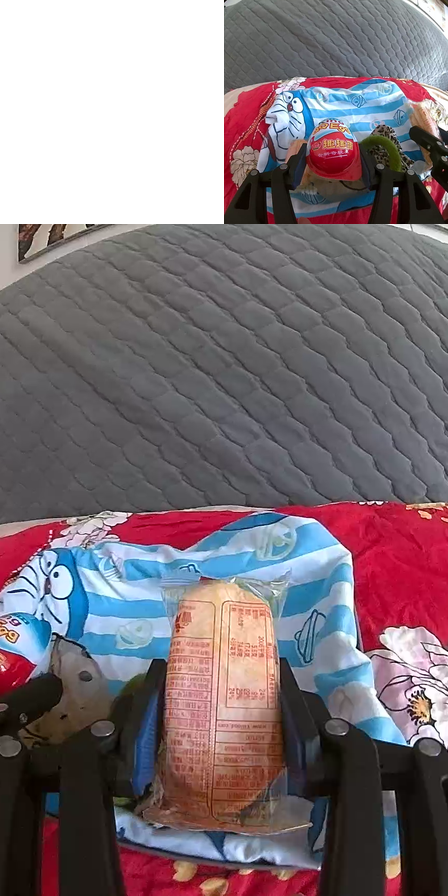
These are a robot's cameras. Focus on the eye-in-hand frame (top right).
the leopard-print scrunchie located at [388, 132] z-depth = 168 mm
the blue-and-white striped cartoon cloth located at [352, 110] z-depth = 248 mm
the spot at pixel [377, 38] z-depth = 375 mm
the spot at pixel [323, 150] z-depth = 81 mm
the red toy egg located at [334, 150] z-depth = 81 mm
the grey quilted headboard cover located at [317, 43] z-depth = 357 mm
